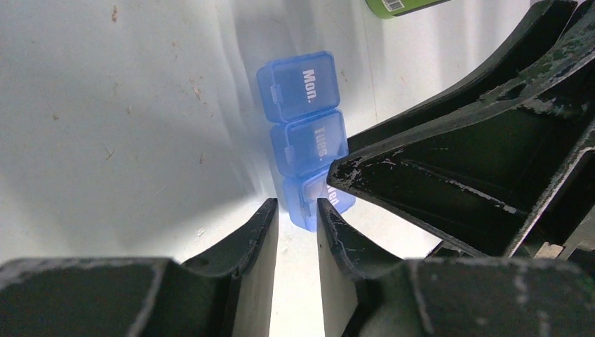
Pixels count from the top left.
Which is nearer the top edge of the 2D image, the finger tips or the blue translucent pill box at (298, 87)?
The blue translucent pill box at (298, 87).
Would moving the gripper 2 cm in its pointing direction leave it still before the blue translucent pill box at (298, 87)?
Yep.
